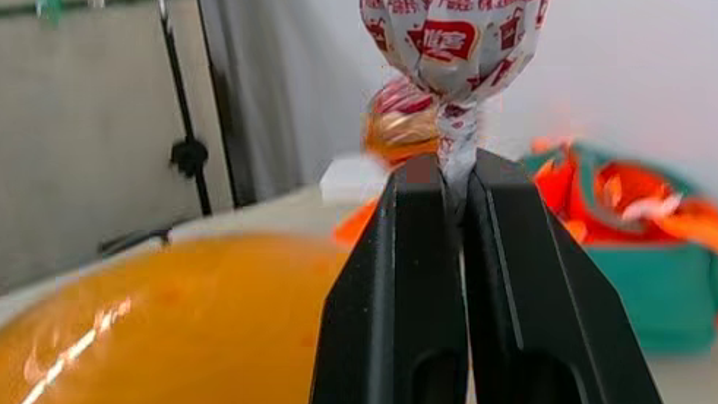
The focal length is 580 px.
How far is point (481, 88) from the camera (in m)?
0.08
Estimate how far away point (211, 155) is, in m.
1.06
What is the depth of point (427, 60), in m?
0.08
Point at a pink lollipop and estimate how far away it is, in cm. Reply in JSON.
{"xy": [458, 2], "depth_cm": 7.8}
